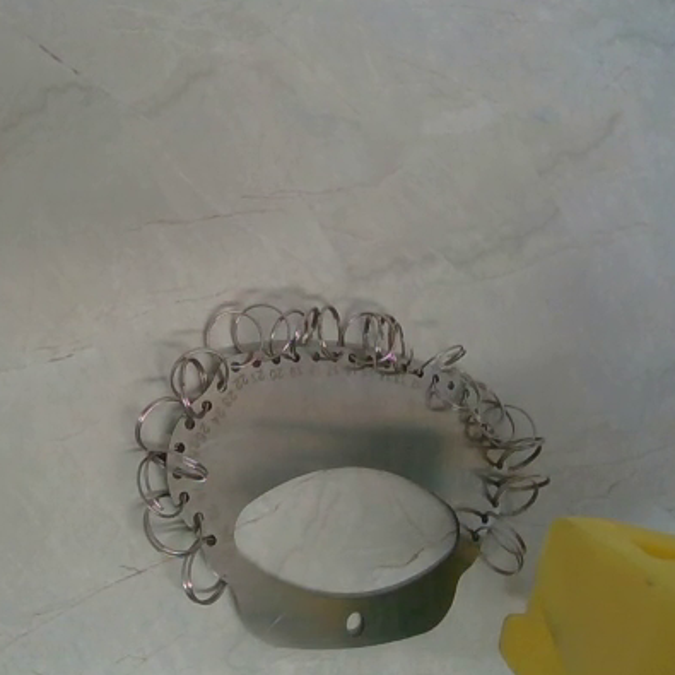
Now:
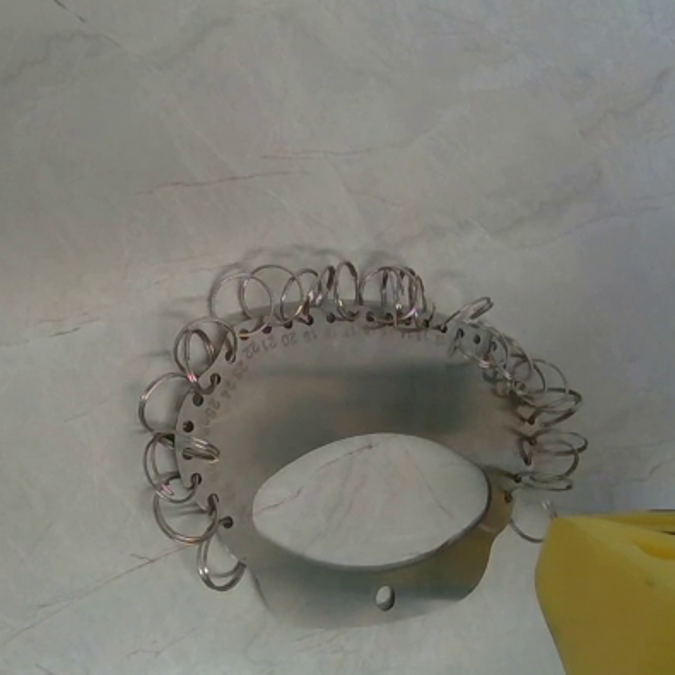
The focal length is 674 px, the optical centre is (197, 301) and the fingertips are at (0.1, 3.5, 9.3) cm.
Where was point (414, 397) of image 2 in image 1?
[391, 433]
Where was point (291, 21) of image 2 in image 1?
[268, 72]
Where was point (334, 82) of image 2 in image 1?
[308, 128]
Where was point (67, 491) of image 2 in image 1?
[63, 505]
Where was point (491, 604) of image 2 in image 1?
[459, 626]
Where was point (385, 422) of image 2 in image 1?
[363, 456]
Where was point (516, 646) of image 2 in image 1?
[484, 661]
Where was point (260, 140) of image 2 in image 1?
[240, 181]
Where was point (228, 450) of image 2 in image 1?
[215, 471]
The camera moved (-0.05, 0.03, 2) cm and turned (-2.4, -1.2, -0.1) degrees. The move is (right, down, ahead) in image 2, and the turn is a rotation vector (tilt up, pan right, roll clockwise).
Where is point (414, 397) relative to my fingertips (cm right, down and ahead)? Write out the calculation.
In image 1: (391, 433)
Lens distortion: small
Without the rotation = (391, 433) rotated by (2.4, 1.2, 0.1) degrees = (405, 405)
Shift in x = 405 - 414 = -9 px, too small to triangulate
Depth ≈ 27.3 cm
Right of the camera = (x - centre x) · depth / focal length = (414 - 197) · 27.3 / 674 = 8.8 cm
Down from the camera = (y - centre y) · depth / focal length = (397 - 301) · 27.3 / 674 = 3.9 cm
From the fingertips = (right, down, depth) - fingertips = (8.8, 3.9, 27.3) - (0.1, 3.5, 9.3) = (8.7, 0.4, 18.0) cm
If I closed now, would that point be between the fingertips? no
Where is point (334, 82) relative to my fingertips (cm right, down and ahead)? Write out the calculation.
In image 1: (308, 128)
Lens distortion: small
Without the rotation = (308, 128) rotated by (2.4, 1.2, 0.1) degrees = (324, 97)
Shift in y = 97 - 82 = 15 px
Pixels from centre = 97 - 301 = -204 px
Depth = (focal length · move down - pixels from centre · move ahead) / shift = (674 · 0.03 - (-204) · 2) / 15 = (20.22 - (-408)) / 15 = 428.22 / 15 = 28.5 cm
Right of the camera = (x - centre x) · depth / focal length = (334 - 197) · 28.5 / 674 = 5.8 cm
Down from the camera = (y - centre y) · depth / focal length = (82 - 301) · 28.5 / 674 = -9.3 cm
From the fingertips = (right, down, depth) - fingertips = (5.8, -9.3, 28.5) - (0.1, 3.5, 9.3) = (5.7, -12.8, 19.2) cm
If I closed now, would that point be between the fingertips? no
